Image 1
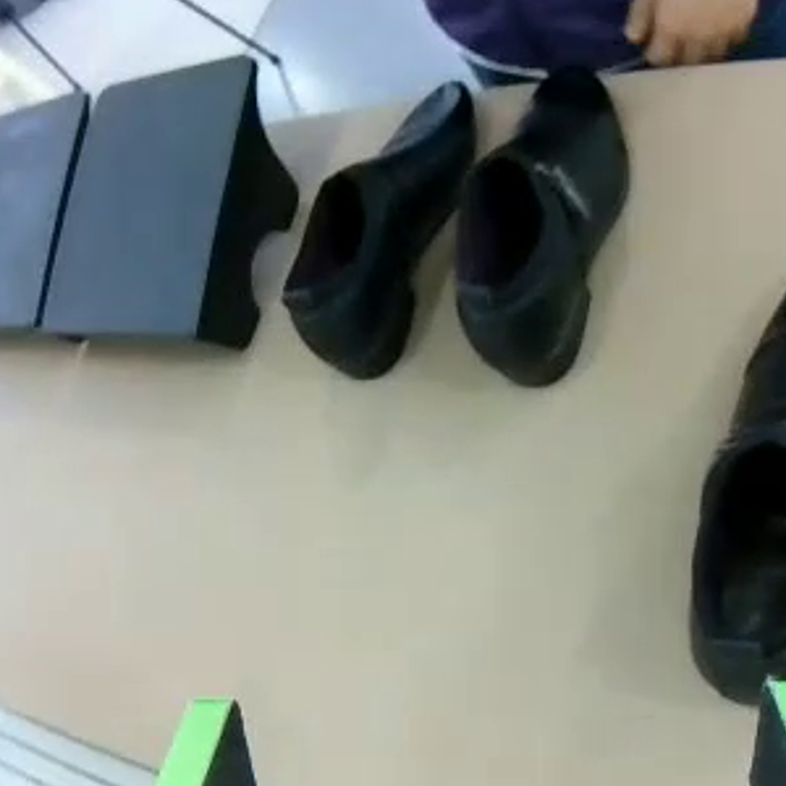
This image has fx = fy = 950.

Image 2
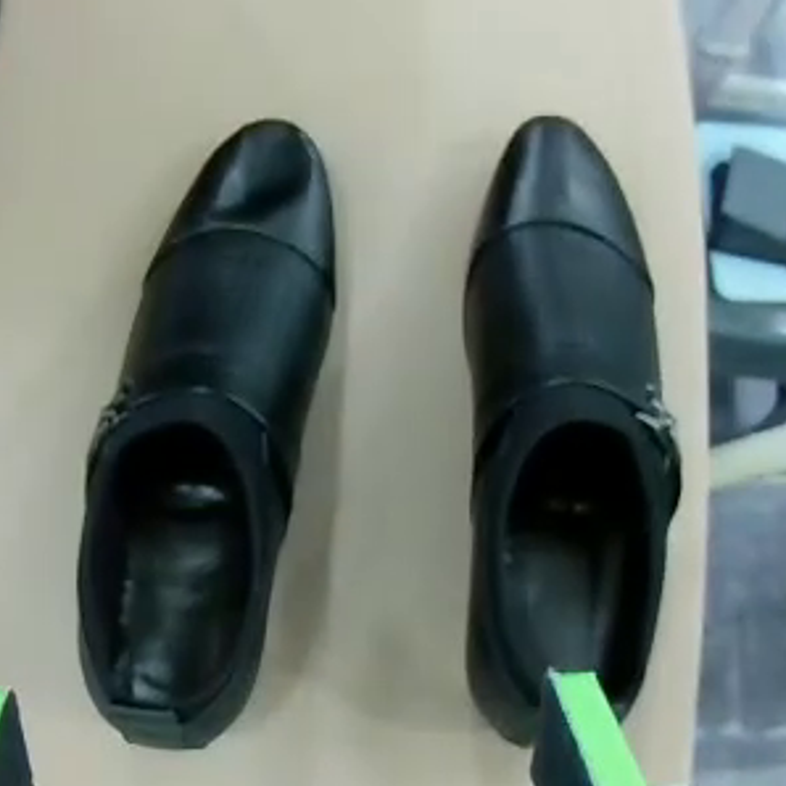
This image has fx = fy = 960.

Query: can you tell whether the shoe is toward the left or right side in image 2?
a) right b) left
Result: b
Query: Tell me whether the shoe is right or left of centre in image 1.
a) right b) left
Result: a
